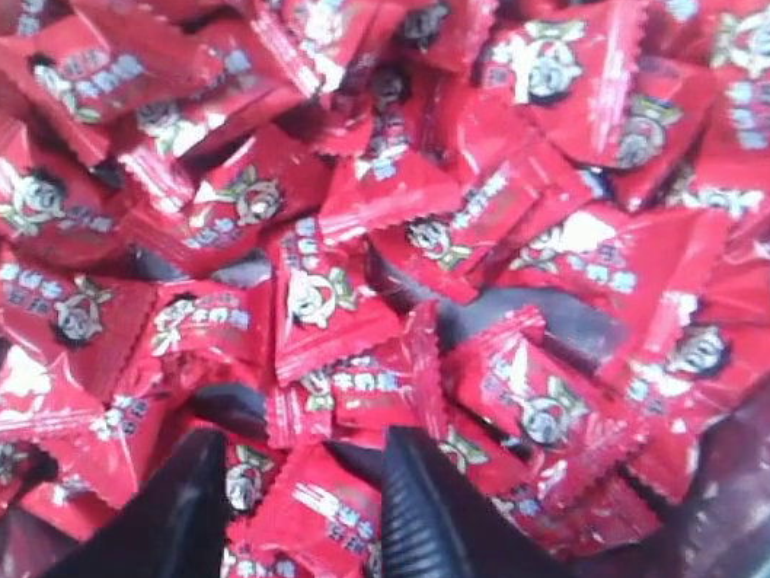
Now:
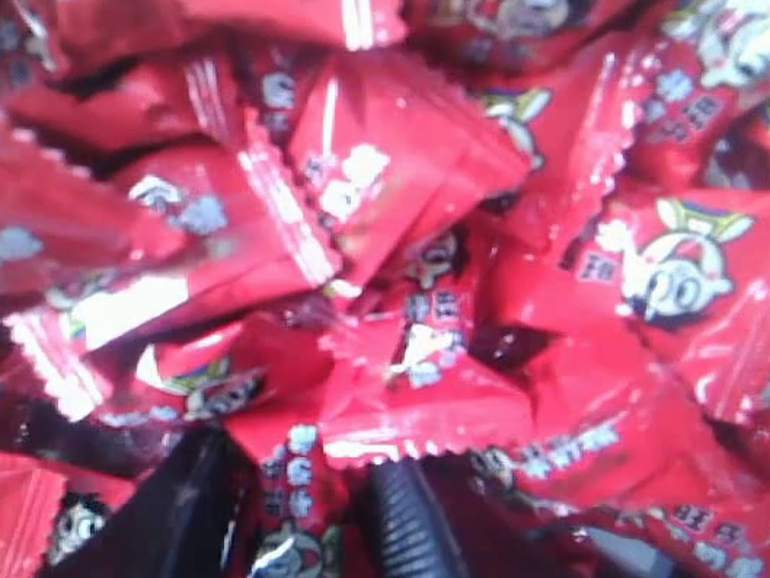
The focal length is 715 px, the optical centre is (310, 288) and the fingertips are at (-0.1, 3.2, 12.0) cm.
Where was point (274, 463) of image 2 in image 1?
[287, 241]
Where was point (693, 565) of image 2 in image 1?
[587, 284]
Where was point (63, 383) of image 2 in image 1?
[158, 190]
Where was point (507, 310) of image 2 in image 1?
[440, 127]
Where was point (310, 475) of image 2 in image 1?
[316, 248]
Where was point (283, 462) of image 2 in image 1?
[293, 240]
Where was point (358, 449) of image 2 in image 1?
[346, 229]
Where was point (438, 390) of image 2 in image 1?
[394, 181]
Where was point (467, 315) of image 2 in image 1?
[411, 130]
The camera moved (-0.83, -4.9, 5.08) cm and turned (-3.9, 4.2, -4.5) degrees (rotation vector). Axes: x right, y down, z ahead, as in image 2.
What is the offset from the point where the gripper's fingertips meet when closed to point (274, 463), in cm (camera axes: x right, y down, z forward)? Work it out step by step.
In image 1: (287, 241)
Lens distortion: small
Corrected for the turn = (287, 241) rotated by (3.9, -4.2, 4.5) degrees = (240, 188)
Shift in y = 188 − 463 = -275 px
Pixels from centre = 188 − 288 = -100 px
Depth = (focal length × move down − pixels from centre × move ahead) ÷ shift = (715 × (-4.9) − (-100) × 5.08) ÷ (-275) = (-3503.5 − (-508)) ÷ (-275) = -2995.5 ÷ (-275) = 10.9 cm
Right of the camera = (x − centre x) × depth ÷ focal length = (274 − 310) × 10.9 ÷ 715 = -0.5 cm
Down from the camera = (y − centre y) × depth ÷ focal length = (463 − 288) × 10.9 ÷ 715 = 2.7 cm
From the fingertips = (right, down, depth) − fingertips = (-0.5, 2.7, 10.9) − (-0.1, 3.2, 12.0) = (-0.4, -0.5, -1.1) cm
If I closed now, would that point be between the fingertips? yes
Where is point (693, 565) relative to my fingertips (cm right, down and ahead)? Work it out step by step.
In image 1: (587, 284)
Lens distortion: small
Corrected for the turn = (587, 284) rotated by (3.9, -4.2, 4.5) degrees = (530, 255)
Shift in y = 255 − 565 = -310 px
Pixels from centre = 255 − 288 = -33 px
Depth = (focal length × move down − pixels from centre × move ahead) ÷ shift = (715 × (-4.9) − (-33) × 5.08) ÷ (-310) = (-3503.5 − (-167.64)) ÷ (-310) = -3335.86 ÷ (-310) = 10.8 cm
Right of the camera = (x − centre x) × depth ÷ focal length = (693 − 310) × 10.8 ÷ 715 = 5.8 cm
Down from the camera = (y − centre y) × depth ÷ focal length = (565 − 288) × 10.8 ÷ 715 = 4.2 cm
From the fingertips = (right, down, depth) − fingertips = (5.8, 4.2, 10.8) − (-0.1, 3.2, 12.0) = (5.9, 1.0, -1.2) cm
If I closed now, would that point be between the fingertips? no
